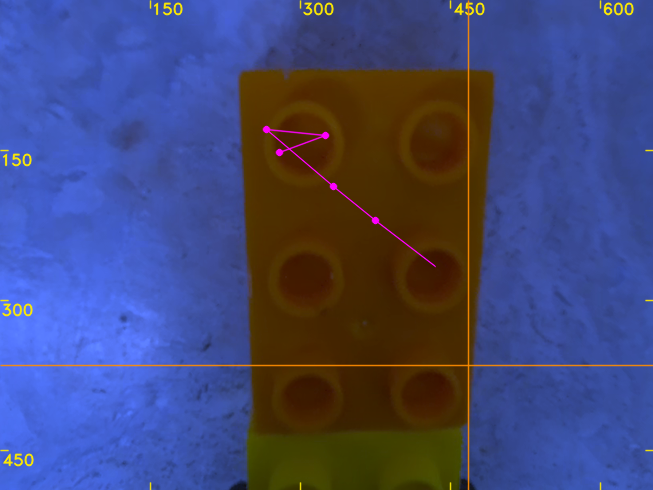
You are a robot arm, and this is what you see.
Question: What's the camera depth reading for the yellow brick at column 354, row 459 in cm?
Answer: About 8.1 cm.

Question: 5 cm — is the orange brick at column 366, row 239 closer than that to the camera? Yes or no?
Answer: No.

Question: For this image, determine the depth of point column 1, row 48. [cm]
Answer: About 8.0 cm.

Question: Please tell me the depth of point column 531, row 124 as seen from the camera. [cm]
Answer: About 8.6 cm.

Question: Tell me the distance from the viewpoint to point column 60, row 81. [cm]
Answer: About 8.1 cm.

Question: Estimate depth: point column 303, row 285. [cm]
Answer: About 7.0 cm.

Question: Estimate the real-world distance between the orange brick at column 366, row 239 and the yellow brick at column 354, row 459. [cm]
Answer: About 3.2 cm.

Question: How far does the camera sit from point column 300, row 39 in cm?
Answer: About 8.1 cm.

